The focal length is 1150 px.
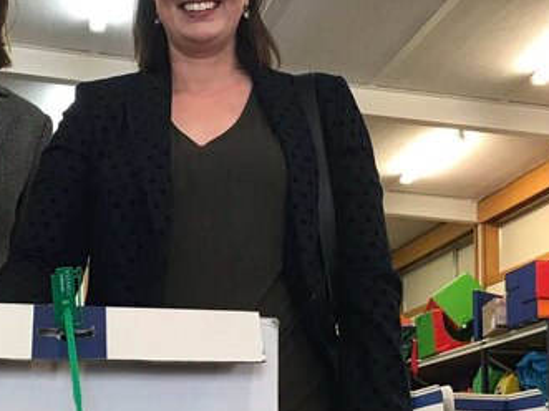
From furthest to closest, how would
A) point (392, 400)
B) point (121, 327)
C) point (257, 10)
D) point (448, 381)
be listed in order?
point (448, 381)
point (257, 10)
point (392, 400)
point (121, 327)

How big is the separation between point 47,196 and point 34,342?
35cm

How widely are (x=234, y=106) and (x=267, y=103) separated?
5cm

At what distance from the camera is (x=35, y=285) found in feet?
3.98

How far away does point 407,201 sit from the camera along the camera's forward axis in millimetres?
11946

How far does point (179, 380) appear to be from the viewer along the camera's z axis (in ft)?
3.21

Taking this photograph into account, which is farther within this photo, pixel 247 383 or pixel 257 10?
pixel 257 10

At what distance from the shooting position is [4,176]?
1387 millimetres

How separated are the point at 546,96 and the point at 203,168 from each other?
8.13 m

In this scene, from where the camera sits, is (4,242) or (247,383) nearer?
(247,383)

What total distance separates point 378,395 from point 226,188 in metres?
0.28

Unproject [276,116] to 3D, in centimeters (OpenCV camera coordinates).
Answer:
(0, -10, 133)

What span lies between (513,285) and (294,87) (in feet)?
24.2

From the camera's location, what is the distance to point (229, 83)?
1.41m

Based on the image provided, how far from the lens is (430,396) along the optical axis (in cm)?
605

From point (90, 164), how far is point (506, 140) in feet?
29.9

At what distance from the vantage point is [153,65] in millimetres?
1425

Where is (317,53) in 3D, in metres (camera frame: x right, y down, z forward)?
(0.30, -1.06, 8.17)

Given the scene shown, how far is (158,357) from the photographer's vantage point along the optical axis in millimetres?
954

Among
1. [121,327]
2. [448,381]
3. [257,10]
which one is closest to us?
[121,327]

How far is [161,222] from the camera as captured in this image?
1.23 meters

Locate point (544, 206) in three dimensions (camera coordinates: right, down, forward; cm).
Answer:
(251, 2, 1093)

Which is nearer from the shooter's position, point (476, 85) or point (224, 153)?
point (224, 153)
